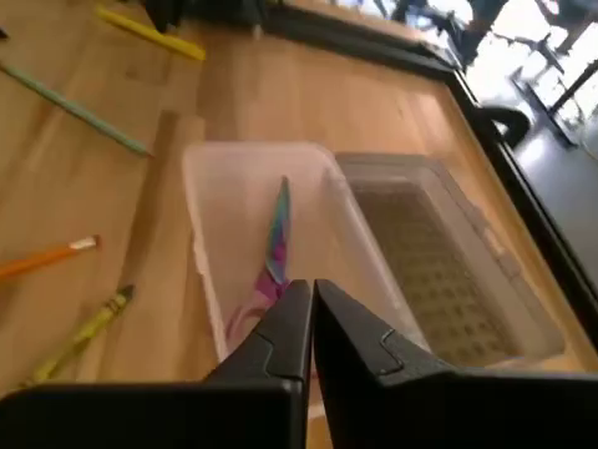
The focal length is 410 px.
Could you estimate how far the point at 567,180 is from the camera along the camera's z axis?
2.542 metres

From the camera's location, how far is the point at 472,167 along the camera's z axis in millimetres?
509

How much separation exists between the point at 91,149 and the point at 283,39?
13.63 inches

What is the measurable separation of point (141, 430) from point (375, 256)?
283 millimetres

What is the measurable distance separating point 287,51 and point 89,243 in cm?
39.3

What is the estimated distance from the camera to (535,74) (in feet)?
10.933

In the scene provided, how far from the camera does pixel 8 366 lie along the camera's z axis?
211 mm

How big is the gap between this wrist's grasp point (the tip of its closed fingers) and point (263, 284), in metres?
0.178

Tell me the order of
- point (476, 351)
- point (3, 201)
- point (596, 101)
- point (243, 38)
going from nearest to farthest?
point (3, 201), point (476, 351), point (243, 38), point (596, 101)

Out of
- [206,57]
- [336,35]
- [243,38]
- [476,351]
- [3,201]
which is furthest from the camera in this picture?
[336,35]

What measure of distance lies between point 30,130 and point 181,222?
0.151 m

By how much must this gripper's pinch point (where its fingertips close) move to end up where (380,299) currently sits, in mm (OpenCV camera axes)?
(57, 37, 194)

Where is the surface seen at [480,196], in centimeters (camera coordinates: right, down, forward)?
(20.6, -3.2, 47.3)

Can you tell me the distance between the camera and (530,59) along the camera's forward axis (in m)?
3.342

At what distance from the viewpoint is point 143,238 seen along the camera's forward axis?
291 millimetres

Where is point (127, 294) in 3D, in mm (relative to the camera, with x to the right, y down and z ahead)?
(-113, 46, 257)

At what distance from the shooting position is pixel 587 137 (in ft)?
9.940

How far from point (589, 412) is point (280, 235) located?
0.291 metres

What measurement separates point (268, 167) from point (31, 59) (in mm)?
255

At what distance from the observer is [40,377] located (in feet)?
0.692

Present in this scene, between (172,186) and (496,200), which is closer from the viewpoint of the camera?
(172,186)

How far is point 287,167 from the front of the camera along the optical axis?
0.385 metres

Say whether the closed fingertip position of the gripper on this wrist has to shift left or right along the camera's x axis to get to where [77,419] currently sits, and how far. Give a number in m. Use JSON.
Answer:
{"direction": "left", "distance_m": 0.023}

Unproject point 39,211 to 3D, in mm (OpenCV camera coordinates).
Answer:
(-186, -9, 276)

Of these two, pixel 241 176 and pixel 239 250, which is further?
pixel 241 176

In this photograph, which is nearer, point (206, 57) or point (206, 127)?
point (206, 127)

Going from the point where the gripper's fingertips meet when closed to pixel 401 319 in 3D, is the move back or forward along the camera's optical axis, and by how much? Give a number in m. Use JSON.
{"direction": "forward", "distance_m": 0.171}
